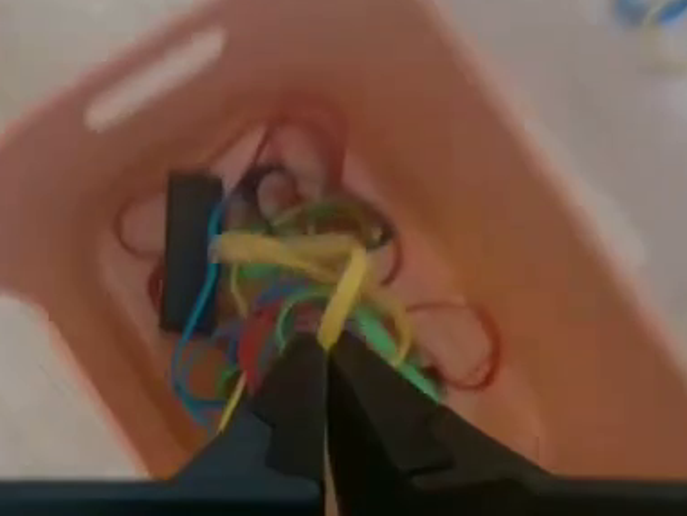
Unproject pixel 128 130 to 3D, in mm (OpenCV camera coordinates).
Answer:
(-68, -40, 178)

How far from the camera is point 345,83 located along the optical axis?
8.14 inches

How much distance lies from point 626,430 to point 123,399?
0.156 meters

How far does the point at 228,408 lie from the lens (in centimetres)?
19.7

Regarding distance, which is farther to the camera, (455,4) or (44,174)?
(455,4)

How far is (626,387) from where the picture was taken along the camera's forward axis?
0.603 feet

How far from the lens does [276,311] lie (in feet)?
0.669

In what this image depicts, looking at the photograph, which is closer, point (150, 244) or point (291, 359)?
point (291, 359)

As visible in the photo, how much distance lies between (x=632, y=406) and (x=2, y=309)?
21.4 cm

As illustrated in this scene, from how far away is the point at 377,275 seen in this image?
0.224 meters

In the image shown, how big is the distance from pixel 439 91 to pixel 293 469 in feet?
0.465

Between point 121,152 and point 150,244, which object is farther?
point 150,244

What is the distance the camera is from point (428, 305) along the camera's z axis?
0.226 metres

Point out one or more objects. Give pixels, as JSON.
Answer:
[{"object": "rubber band", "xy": [314, 271]}]

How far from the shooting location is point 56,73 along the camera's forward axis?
0.213 m

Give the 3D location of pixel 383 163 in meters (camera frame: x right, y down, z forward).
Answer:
(0.014, -0.035, 0.223)

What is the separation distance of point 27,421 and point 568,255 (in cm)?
19.1

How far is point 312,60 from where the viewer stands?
0.199 m
